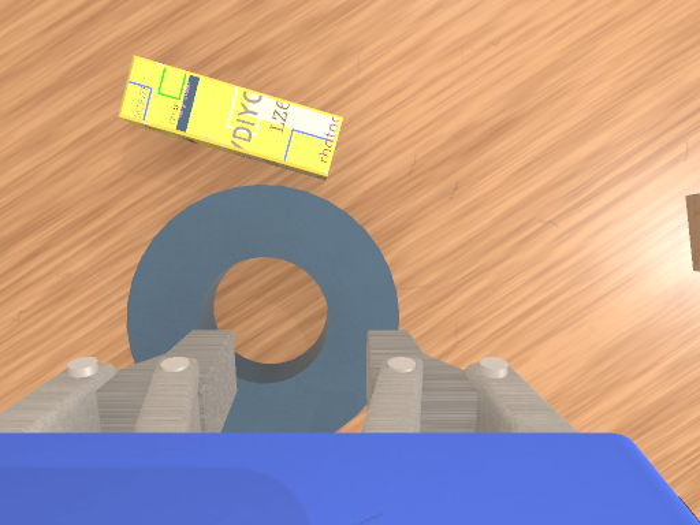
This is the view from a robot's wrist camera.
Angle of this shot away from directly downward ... 6°
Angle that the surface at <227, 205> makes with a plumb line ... 90°
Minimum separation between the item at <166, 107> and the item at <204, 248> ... 0.2 in
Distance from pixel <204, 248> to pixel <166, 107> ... 1.4 in
